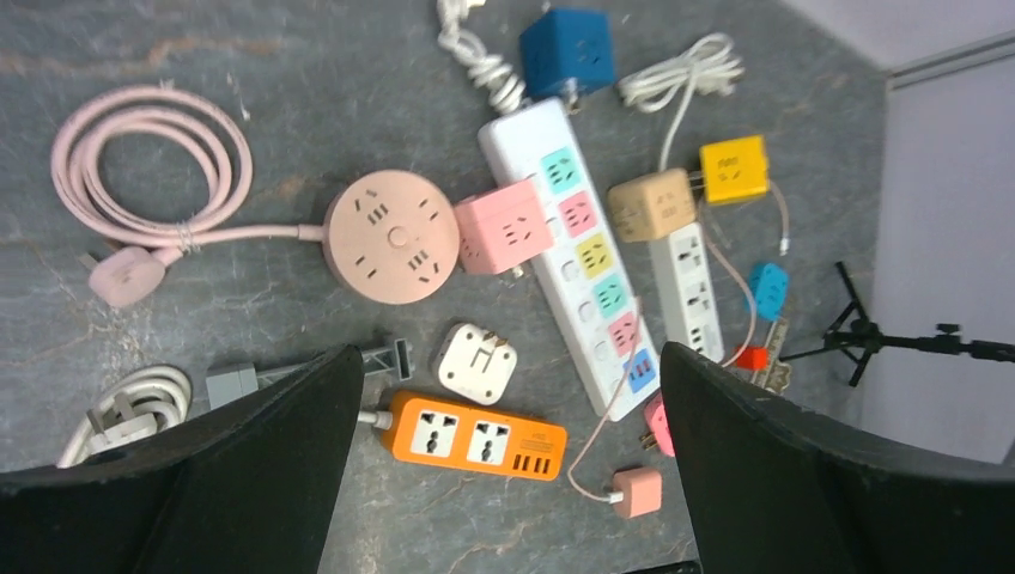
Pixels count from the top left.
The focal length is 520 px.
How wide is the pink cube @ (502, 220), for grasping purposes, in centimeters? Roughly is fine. The pink cube @ (502, 220): about 7 cm.
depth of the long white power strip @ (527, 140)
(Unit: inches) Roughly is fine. About 17 in from the camera.
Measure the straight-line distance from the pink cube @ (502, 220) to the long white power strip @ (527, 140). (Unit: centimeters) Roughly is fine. The distance is about 9 cm.
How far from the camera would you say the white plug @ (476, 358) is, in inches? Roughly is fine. 17 in or so.
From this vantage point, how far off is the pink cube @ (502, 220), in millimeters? 397 mm, roughly.
